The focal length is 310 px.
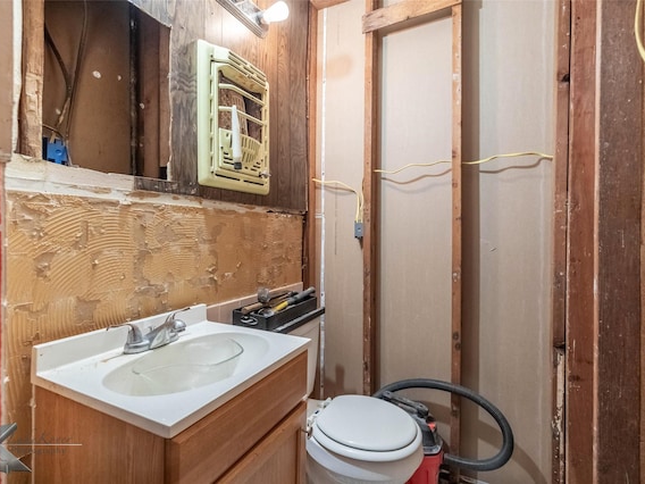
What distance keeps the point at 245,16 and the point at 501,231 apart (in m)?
1.44

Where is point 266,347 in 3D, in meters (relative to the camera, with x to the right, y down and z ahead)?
(-0.16, 0.30, 0.89)

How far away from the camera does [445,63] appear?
147 cm

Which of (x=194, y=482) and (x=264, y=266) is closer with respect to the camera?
(x=194, y=482)

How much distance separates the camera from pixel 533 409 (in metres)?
1.33

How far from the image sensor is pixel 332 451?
102cm

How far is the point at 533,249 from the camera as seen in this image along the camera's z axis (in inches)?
52.4

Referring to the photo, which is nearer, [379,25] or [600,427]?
[600,427]

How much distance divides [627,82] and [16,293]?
1350 millimetres

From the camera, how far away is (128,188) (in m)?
0.91

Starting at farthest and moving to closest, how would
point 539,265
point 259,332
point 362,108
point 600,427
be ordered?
point 362,108 → point 539,265 → point 259,332 → point 600,427

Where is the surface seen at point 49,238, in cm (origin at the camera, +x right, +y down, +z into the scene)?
(-64, -1, 74)

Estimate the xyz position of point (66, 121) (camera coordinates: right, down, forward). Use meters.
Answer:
(-0.82, -0.39, 1.02)

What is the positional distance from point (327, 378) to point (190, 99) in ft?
4.89

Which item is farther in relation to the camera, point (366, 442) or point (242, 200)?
point (242, 200)

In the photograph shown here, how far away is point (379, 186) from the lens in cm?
163

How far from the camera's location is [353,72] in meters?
1.68

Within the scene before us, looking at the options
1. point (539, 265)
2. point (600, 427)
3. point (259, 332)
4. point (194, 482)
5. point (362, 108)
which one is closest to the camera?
point (194, 482)

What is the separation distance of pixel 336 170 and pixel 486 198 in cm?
76

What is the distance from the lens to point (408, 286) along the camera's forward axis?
157 centimetres

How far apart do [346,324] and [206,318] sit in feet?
2.65

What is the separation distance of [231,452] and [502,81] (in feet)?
5.48

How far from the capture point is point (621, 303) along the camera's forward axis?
631 millimetres
